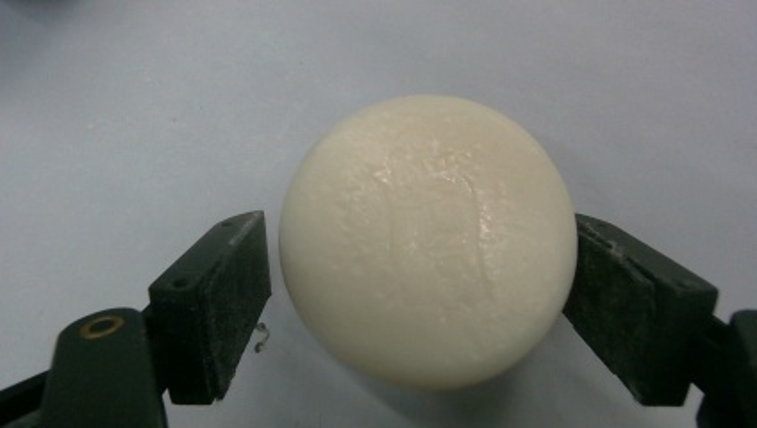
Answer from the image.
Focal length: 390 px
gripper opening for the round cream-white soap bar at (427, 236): 5.4 centimeters
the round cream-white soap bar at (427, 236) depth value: 6.7 centimeters
